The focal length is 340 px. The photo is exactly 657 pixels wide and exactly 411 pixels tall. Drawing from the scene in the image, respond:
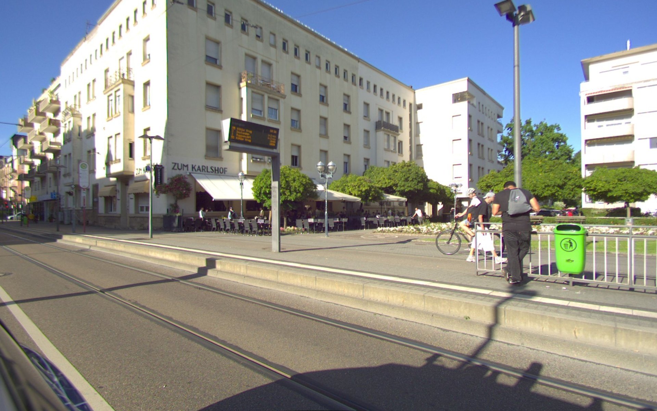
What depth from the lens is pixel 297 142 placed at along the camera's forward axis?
31.9 m

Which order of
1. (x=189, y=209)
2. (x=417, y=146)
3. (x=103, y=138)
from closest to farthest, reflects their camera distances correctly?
(x=189, y=209), (x=103, y=138), (x=417, y=146)

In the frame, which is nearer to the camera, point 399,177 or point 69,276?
point 69,276

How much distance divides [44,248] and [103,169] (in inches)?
709

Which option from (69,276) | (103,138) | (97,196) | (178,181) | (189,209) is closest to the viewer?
(69,276)

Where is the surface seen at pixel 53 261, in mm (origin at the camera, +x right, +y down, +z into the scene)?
(-8462, 1734, 10714)

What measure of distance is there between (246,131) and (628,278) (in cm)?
856

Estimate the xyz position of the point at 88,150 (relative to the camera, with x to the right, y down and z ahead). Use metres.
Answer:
(-23.45, -5.24, 34.05)

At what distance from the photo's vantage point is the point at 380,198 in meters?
28.4

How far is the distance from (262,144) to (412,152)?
4334 cm

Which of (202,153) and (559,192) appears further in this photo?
(559,192)

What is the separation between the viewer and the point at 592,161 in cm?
3853

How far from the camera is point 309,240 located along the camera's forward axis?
15745 mm

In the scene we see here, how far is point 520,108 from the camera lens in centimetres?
570

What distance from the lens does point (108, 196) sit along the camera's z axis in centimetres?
2840

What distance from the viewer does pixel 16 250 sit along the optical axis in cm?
1422

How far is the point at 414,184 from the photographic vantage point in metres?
32.7

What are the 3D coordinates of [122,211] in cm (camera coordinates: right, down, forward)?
(-1653, 54, 2804)

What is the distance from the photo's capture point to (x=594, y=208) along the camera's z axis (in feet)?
120

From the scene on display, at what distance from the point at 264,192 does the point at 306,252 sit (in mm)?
11552

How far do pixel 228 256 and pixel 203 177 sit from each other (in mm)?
16513

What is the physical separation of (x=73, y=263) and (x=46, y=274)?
209 centimetres

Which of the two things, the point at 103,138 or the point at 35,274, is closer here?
the point at 35,274
